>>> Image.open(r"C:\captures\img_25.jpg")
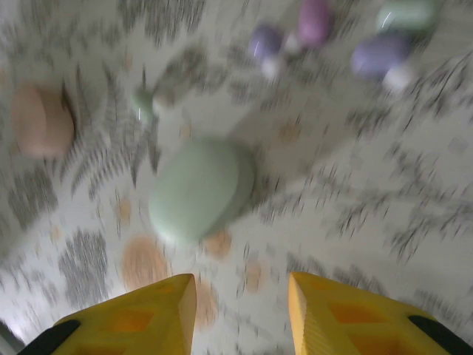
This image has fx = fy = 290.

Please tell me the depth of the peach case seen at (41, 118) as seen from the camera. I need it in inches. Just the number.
7.9
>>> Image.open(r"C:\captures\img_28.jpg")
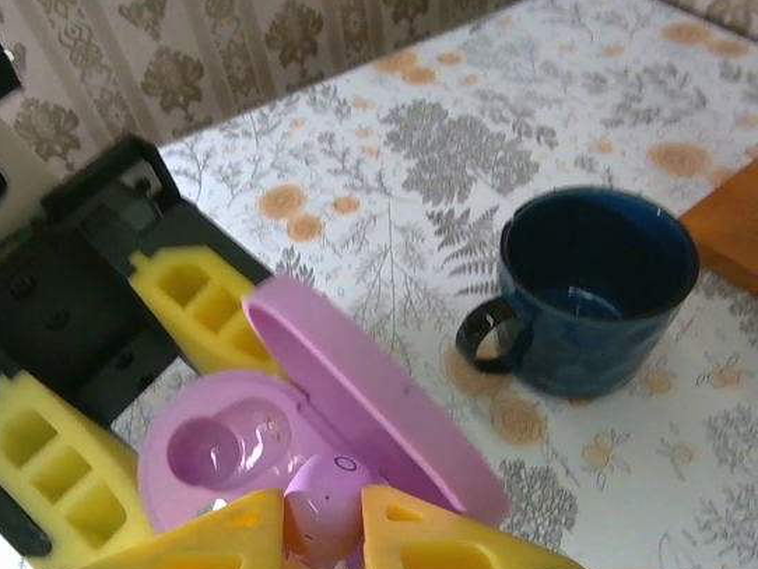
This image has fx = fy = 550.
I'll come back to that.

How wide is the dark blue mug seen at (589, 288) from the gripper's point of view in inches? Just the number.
3.2
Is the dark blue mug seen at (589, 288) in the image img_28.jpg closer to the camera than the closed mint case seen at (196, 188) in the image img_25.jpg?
no
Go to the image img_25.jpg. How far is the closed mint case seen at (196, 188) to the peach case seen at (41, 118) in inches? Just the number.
5.7
